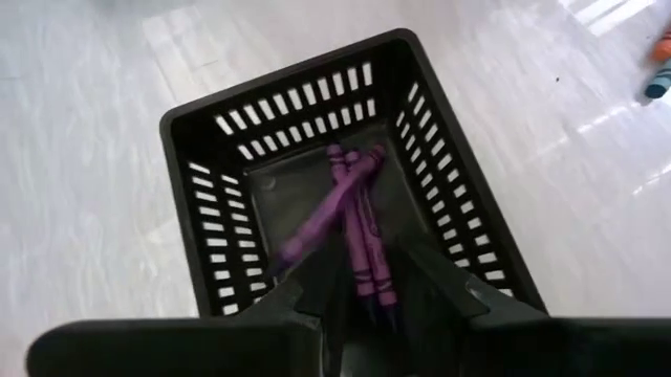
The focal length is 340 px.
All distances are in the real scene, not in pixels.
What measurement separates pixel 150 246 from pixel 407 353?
14.4 centimetres

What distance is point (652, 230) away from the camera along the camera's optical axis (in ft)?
0.534

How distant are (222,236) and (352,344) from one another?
78mm

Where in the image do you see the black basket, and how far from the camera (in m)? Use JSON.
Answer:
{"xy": [346, 199], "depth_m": 0.170}

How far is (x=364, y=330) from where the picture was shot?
16.0 centimetres

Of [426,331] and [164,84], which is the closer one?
[426,331]

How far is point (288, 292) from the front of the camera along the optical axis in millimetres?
68

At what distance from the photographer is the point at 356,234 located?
0.550 ft

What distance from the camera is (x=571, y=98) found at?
0.184m

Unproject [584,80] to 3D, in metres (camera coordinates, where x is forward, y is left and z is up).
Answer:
(0.186, -0.136, 0.062)

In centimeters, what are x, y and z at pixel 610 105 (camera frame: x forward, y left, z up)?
(18.1, -14.7, 4.7)

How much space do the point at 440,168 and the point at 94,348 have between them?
135 mm

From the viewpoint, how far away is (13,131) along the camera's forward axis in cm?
20.8

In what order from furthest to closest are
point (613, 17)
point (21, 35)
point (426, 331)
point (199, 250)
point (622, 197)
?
point (21, 35) → point (613, 17) → point (622, 197) → point (199, 250) → point (426, 331)

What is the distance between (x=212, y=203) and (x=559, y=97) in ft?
0.620

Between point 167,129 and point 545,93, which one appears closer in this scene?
point 167,129

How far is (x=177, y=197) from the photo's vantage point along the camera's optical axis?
13.0cm

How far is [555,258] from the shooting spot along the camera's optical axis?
0.538ft
